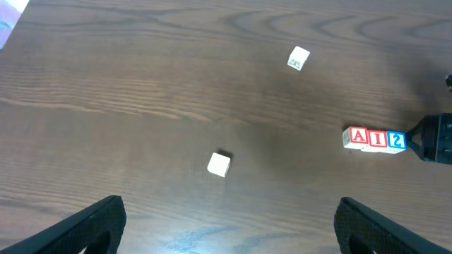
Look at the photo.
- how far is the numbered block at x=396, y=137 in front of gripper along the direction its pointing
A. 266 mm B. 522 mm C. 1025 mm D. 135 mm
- A
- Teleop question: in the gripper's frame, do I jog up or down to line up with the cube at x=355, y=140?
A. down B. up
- A
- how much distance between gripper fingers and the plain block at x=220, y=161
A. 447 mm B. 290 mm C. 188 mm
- B
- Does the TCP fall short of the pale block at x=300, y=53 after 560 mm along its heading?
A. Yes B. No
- B
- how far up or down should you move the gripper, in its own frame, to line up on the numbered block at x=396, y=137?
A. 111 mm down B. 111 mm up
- A
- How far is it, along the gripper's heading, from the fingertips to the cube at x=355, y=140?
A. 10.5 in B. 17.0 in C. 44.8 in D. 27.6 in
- A
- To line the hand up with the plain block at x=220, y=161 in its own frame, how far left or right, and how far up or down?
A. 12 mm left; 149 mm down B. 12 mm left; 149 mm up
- A
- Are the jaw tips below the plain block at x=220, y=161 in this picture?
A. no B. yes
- B
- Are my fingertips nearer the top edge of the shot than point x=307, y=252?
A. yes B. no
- A
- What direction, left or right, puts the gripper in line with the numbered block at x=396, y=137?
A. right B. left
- A
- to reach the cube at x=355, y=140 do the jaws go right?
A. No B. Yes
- B
